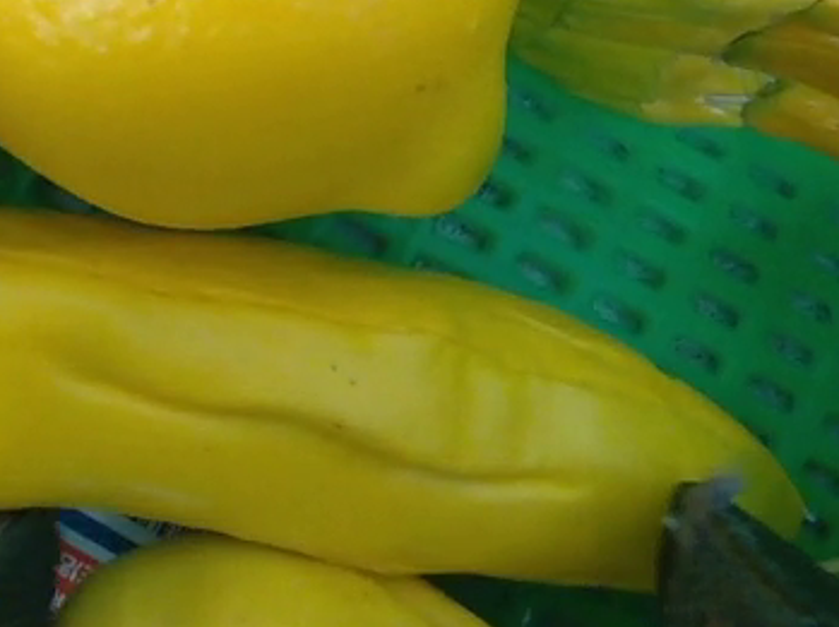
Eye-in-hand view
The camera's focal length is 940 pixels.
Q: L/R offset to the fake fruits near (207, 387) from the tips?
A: It's 1.4cm left.
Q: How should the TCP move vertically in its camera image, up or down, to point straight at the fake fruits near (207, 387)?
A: Should be up.
